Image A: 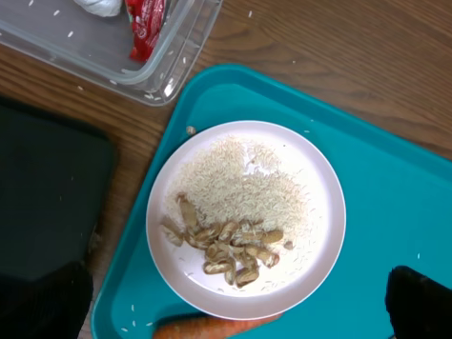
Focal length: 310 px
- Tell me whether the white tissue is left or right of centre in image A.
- left
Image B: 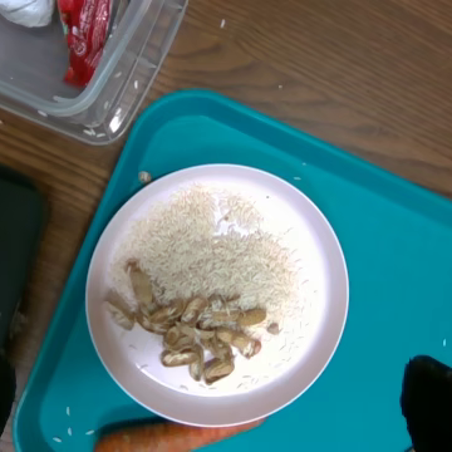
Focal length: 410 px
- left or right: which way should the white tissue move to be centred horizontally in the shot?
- right
